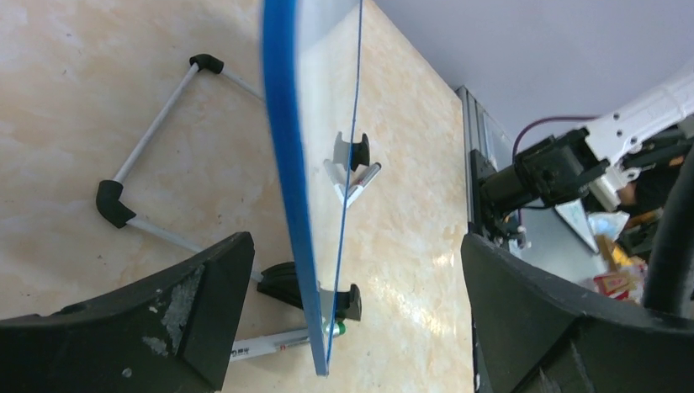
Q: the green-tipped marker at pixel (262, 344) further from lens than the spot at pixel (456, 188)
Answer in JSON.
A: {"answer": false}
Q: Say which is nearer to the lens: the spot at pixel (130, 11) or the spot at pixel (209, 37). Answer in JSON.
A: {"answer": "spot at pixel (130, 11)"}
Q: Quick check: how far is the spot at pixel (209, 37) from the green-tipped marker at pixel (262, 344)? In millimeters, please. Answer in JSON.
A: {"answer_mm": 247}
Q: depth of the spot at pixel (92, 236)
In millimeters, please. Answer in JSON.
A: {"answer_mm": 182}
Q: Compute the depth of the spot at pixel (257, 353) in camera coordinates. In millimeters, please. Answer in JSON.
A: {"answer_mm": 204}
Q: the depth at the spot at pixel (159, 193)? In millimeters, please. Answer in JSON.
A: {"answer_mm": 216}
